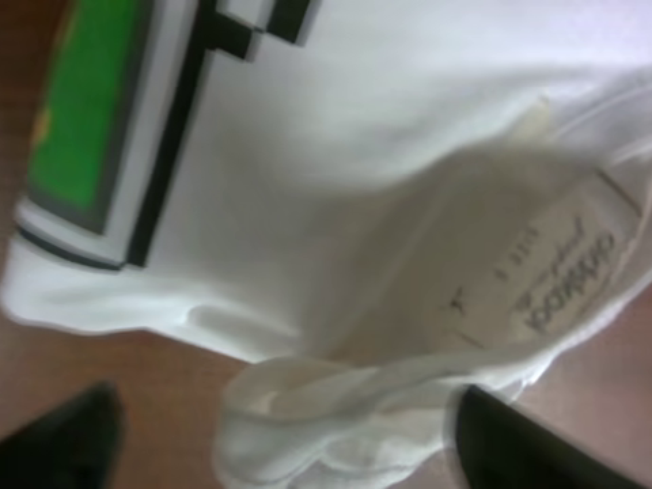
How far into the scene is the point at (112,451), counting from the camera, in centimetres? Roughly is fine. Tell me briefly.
In camera coordinates, the point at (112,451) has a depth of 9 cm.
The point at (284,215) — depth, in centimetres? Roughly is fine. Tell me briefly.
The range from the camera to the point at (284,215) is 16 cm.
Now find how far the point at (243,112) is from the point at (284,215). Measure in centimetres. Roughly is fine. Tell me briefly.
Measured in 3D, the distance from the point at (284,215) to the point at (243,112) is 4 cm.
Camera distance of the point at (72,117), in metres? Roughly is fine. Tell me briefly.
The point at (72,117) appears at a camera distance of 0.11 m.
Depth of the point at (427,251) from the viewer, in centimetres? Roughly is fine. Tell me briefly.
The camera is separated from the point at (427,251) by 16 cm.
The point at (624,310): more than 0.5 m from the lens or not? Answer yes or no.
No
